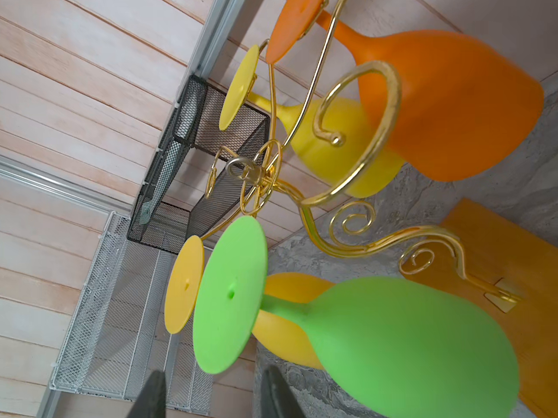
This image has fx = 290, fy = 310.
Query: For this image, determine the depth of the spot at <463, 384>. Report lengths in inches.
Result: about 6.8 in
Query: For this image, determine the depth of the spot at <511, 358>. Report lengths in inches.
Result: about 7.5 in
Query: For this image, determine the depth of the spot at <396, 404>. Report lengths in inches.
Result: about 6.9 in
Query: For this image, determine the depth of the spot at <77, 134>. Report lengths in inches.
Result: about 20.4 in
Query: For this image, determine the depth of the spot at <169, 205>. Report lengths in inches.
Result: about 25.1 in
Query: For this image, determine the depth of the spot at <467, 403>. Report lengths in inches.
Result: about 7.0 in
